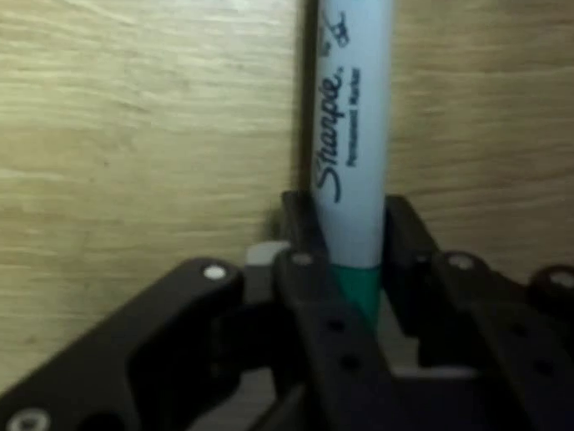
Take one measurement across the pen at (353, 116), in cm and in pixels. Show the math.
Physical size ~ 1.8 cm
Endpoints: (313, 115), (388, 118)
Size in the image = sqrt((388 - 313)**2 + (118 - 115)**2) = 75 px
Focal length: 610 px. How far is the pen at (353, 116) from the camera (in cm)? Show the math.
Distance = focal length * physical size / size in the image = 610 * 1.8 / 75 = 14.6 cm
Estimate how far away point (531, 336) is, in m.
0.096
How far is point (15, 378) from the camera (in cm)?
19.8
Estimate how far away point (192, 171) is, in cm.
18.4
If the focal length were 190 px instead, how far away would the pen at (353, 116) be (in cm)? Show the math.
Distance = focal length * physical size / size in the image = 190 * 1.8 / 75 = 4.6 cm
